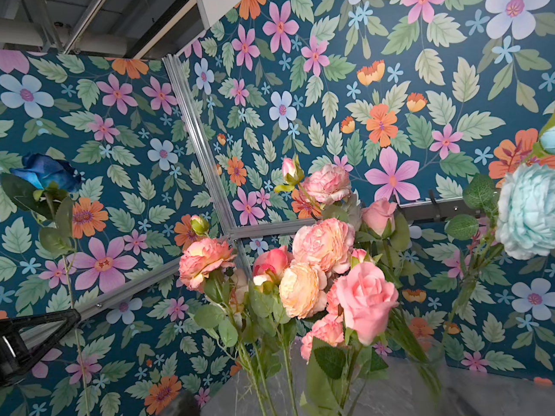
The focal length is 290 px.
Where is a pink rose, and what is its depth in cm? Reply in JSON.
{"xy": [368, 295], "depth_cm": 23.7}
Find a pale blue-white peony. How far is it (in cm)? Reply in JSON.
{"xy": [543, 207], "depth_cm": 23.6}
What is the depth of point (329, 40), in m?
0.61
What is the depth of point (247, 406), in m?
0.80
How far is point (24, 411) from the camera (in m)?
0.61
